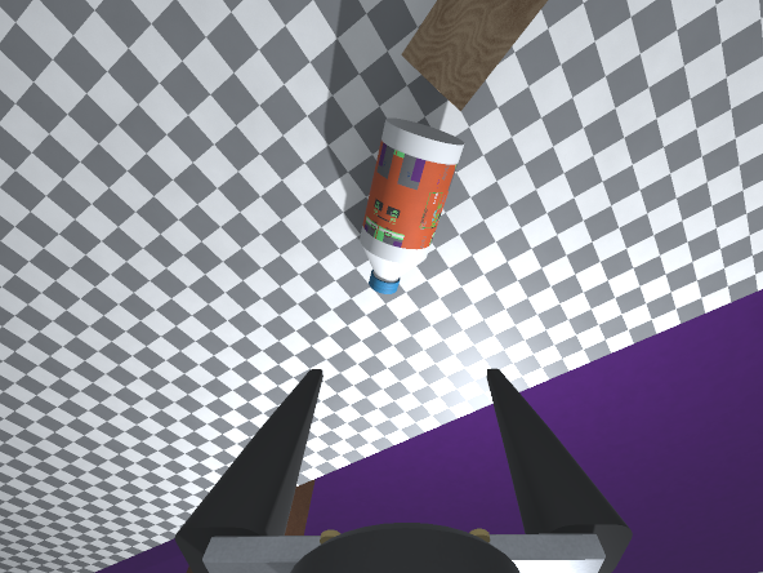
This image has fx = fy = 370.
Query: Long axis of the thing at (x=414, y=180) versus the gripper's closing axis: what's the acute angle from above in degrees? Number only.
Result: 75
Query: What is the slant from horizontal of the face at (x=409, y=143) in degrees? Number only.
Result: 22
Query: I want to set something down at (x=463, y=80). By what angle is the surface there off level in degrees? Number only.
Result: 64
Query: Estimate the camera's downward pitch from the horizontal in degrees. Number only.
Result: 59
